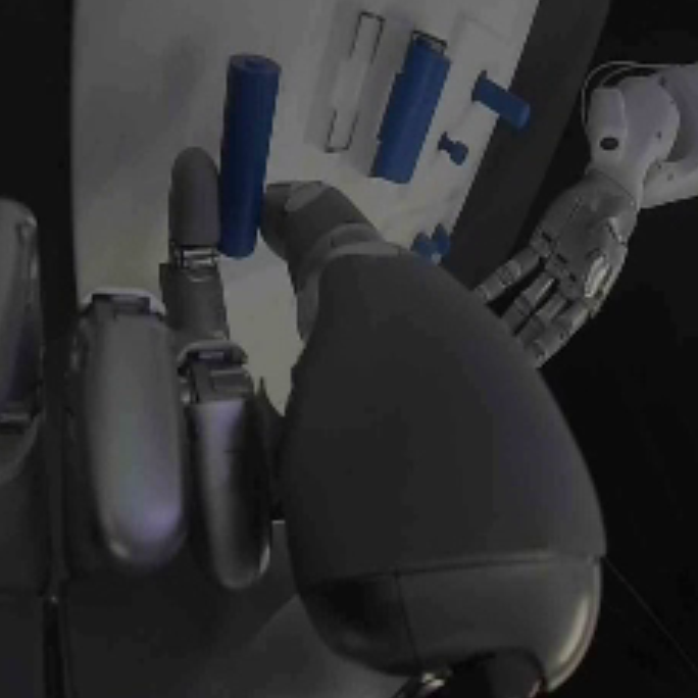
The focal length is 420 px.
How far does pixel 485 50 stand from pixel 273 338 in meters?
0.230

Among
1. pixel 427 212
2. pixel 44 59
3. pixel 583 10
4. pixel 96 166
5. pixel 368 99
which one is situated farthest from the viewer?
pixel 583 10

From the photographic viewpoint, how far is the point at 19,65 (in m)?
0.079

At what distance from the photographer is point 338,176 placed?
217 millimetres

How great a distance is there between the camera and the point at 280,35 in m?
0.142

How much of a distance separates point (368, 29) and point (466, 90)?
0.474 ft

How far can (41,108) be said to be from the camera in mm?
91

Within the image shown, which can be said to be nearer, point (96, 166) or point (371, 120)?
point (96, 166)

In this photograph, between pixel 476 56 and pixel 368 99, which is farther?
pixel 476 56

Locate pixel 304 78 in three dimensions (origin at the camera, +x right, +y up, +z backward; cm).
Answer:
(-1.7, 9.5, -16.4)

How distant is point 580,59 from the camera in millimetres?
521

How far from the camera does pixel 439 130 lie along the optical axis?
0.890ft

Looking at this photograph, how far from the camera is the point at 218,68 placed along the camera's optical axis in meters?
0.129

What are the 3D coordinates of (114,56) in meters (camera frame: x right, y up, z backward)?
(-0.069, 0.071, -0.098)

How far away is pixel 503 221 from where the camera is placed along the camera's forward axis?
0.588 m

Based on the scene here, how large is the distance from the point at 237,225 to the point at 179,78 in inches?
1.88

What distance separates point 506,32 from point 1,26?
1.109 ft

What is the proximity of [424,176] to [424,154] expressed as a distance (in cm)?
1.8

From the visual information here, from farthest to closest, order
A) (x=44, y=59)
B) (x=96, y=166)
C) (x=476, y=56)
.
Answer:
(x=476, y=56), (x=96, y=166), (x=44, y=59)

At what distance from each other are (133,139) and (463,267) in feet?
1.558

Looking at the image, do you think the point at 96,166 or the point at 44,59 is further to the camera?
the point at 96,166

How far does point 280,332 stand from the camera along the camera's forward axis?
0.256 m

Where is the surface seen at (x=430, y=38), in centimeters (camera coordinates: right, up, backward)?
(4.6, 12.4, -18.6)
